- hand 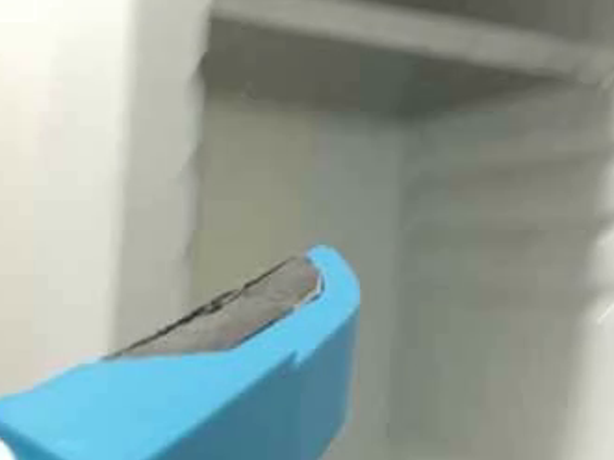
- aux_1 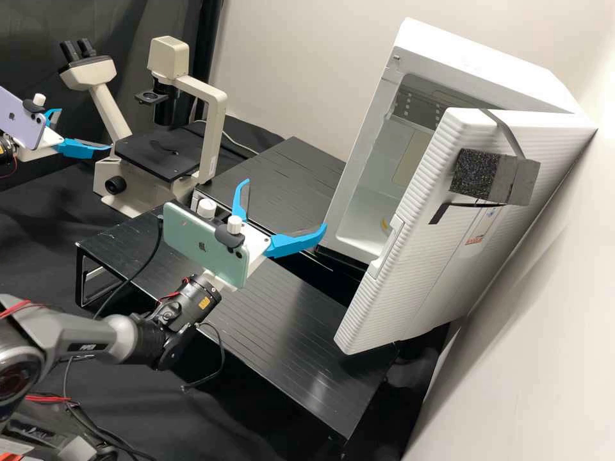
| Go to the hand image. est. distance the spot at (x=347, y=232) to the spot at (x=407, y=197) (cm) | 5 |
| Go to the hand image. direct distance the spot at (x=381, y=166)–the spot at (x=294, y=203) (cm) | 7 |
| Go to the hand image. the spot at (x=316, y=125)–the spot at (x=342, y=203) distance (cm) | 6 |
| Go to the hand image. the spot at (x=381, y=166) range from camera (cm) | 63 |
